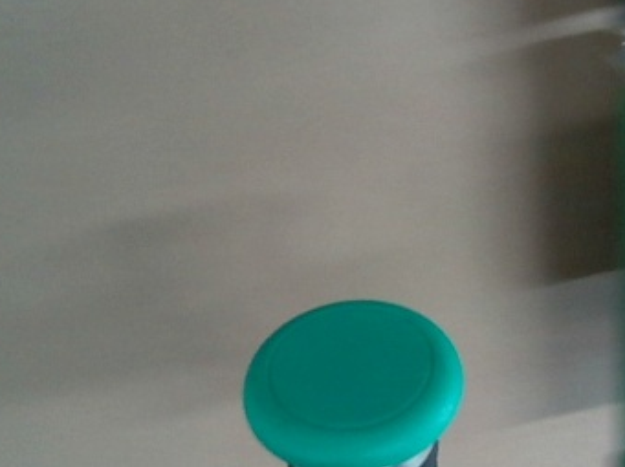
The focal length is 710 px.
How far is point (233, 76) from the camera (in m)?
0.221
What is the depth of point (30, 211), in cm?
23.2
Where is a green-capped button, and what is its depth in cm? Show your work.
Position in the image: (352, 387)
Opposite edges: (246, 414), (459, 360)
Apparent size = sqrt((459 - 246)^2 + (414 - 360)^2) = 220 px
Actual size: about 3.8 cm
Depth = focal length * actual size / apparent size = 710 * 3.8 / 220 = 12.3 cm
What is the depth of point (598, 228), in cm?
27.2
